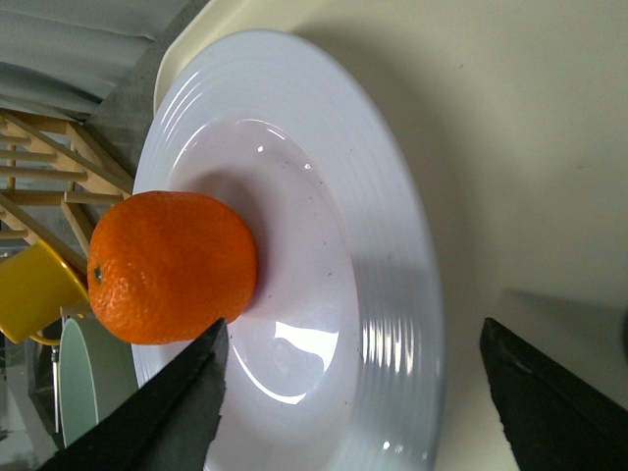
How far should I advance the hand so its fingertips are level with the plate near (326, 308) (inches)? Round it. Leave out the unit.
2
